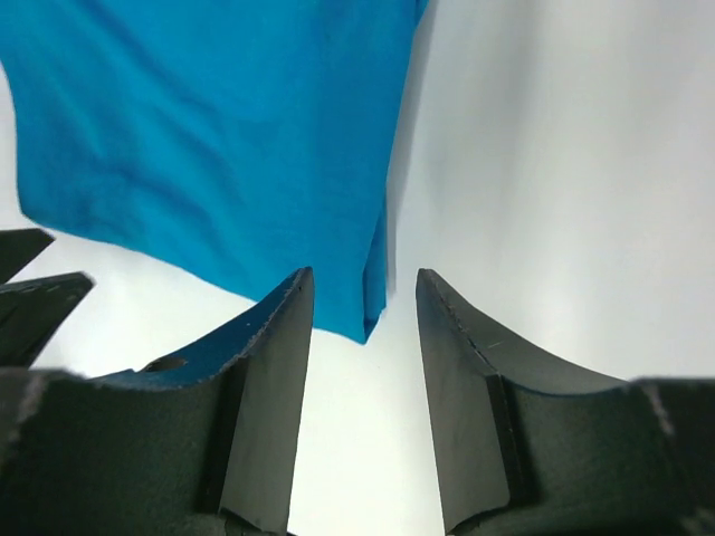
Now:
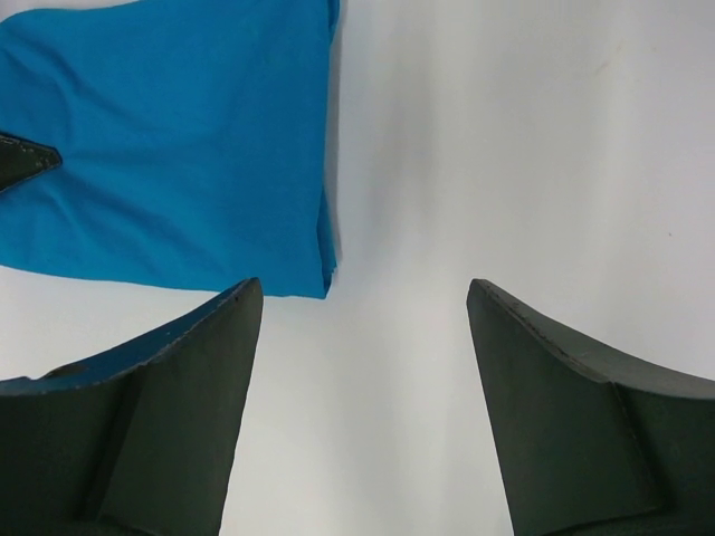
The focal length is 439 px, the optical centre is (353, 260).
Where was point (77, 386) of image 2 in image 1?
on the gripper
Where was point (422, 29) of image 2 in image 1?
out of view
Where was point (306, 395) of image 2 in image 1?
[427, 451]
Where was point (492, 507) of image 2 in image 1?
out of view
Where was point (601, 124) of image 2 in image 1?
out of view
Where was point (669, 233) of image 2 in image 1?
out of view
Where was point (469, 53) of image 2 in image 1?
out of view
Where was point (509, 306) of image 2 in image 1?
on the gripper
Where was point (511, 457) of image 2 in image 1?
on the gripper
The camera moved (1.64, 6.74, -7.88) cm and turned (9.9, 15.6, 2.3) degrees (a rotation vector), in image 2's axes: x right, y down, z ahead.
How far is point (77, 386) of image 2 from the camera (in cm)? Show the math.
In image 1: it moves with the camera, so can't triangulate
Depth by eye ≈ 5.8 cm
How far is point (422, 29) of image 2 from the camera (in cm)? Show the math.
In image 1: out of view, so can't triangulate
Depth by eye ≈ 30.8 cm
